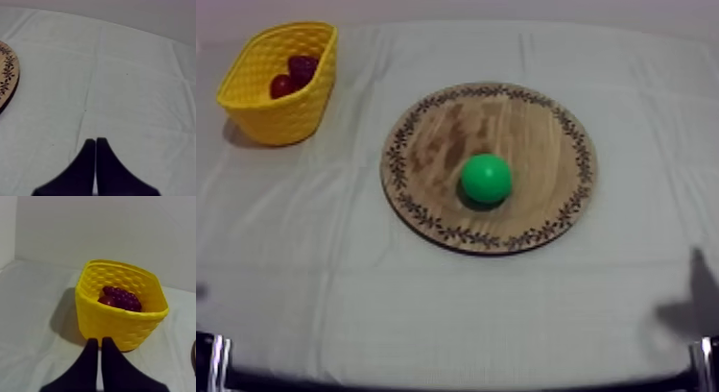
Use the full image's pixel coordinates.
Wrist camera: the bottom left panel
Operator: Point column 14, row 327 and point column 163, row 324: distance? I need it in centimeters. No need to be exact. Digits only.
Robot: 38
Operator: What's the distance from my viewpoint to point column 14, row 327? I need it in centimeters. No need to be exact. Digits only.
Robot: 42
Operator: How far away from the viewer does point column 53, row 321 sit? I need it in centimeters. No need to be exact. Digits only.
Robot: 46
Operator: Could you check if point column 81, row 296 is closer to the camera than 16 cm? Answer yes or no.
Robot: No
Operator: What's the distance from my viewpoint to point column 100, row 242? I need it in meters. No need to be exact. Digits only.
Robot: 0.67
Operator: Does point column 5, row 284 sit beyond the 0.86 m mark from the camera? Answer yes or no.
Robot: No
